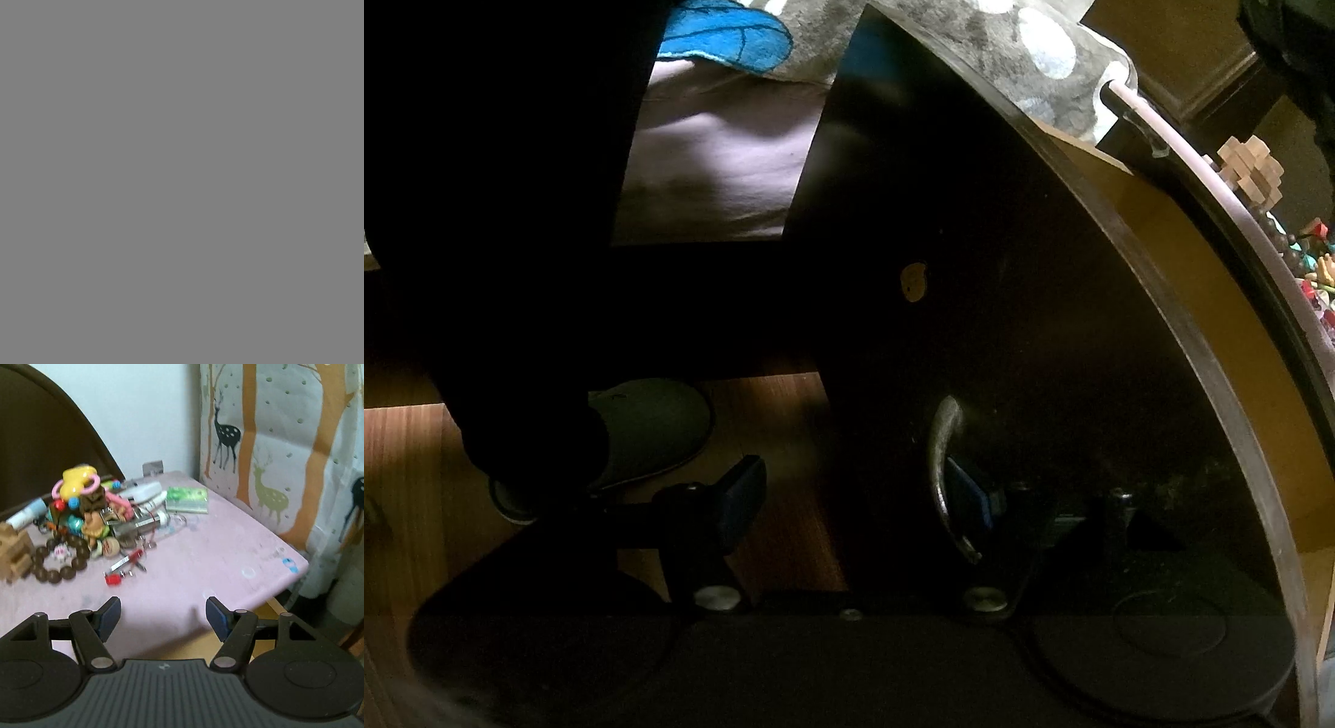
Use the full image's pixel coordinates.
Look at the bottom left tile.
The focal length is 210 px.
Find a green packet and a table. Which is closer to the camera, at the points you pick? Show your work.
Green packet: at (187, 500), depth: about 34.1 cm
Table: at (222, 560), depth: about 25.8 cm
Compare the depths: 25.8 < 34.1
Answer: table
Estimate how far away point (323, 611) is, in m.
0.316
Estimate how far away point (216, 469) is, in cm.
38.3
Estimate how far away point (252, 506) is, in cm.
32.6
